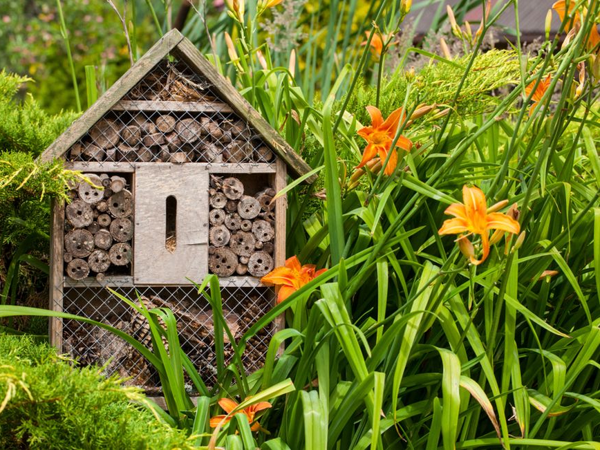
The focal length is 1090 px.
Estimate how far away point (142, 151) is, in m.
1.66
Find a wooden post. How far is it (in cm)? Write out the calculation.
Position in the image: (279, 231)
Opposite edges: (279, 159), (279, 354)
Span in the image = 354 - 159 = 195 px
Actual span ~ 30.3 cm
Distance from the camera = focal length * actual span / span in the image = 1090 * 30.3 / 195 = 169.4 cm
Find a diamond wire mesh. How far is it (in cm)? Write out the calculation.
Position in the image: (138, 328)
Opposite edges: (63, 330), (273, 326)
Span in the image = sqrt((273 - 63)**2 + (330 - 326)**2) = 210 px
Actual span ~ 32.4 cm
Distance from the camera = focal length * actual span / span in the image = 1090 * 32.4 / 210 = 168.2 cm
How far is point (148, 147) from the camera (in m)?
1.67
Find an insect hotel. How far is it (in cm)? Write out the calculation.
Position in the image: (167, 213)
Opposite edges: (137, 384), (192, 44)
Span in the image = sqrt((192 - 137)**2 + (384 - 44)**2) = 344 px
Actual span ~ 52.7 cm
Distance from the camera = focal length * actual span / span in the image = 1090 * 52.7 / 344 = 167.0 cm
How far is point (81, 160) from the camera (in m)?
1.64
